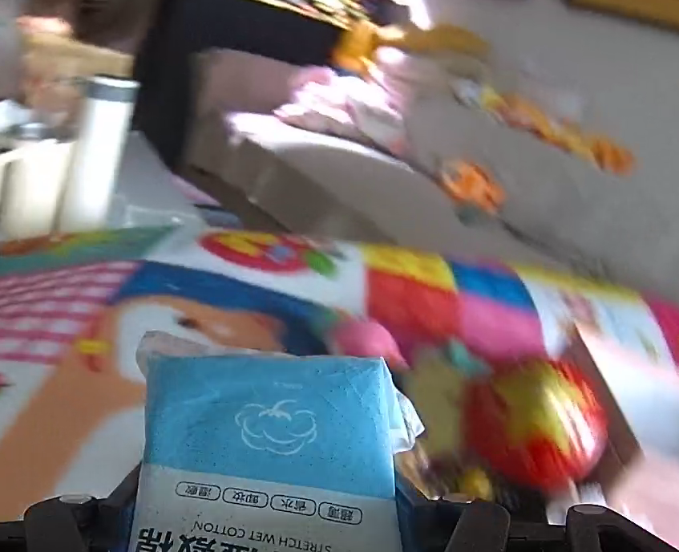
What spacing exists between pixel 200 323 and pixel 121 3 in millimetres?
4564

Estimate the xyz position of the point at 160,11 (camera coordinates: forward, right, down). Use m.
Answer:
(2.295, -0.721, -1.136)

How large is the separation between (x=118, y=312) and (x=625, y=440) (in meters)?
0.340

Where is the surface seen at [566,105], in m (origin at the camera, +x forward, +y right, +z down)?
(1.824, 0.752, -0.563)

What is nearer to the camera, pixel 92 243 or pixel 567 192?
pixel 92 243

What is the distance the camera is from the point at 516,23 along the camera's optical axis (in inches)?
80.34

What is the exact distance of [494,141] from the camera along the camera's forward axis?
1816 millimetres

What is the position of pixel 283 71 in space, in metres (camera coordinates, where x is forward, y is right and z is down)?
(2.238, -0.202, -0.798)

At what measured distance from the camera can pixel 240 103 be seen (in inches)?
84.50

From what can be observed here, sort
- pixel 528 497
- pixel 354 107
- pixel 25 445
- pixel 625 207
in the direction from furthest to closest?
pixel 354 107 → pixel 625 207 → pixel 528 497 → pixel 25 445

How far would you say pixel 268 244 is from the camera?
596mm

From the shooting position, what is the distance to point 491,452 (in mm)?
310

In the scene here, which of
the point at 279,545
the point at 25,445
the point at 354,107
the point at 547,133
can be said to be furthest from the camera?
the point at 354,107

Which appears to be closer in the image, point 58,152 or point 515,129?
point 58,152

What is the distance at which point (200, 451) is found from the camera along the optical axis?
109mm

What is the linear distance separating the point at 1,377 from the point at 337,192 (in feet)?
3.822

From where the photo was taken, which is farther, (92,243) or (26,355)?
(92,243)

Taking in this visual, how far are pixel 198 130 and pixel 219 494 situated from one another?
217.5cm

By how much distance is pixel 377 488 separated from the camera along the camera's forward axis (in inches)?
4.38

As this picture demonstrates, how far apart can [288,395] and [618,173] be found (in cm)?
170.8

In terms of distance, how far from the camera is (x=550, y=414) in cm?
29.3

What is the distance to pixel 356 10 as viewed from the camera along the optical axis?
255.5 centimetres

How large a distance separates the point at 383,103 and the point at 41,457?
2038 mm
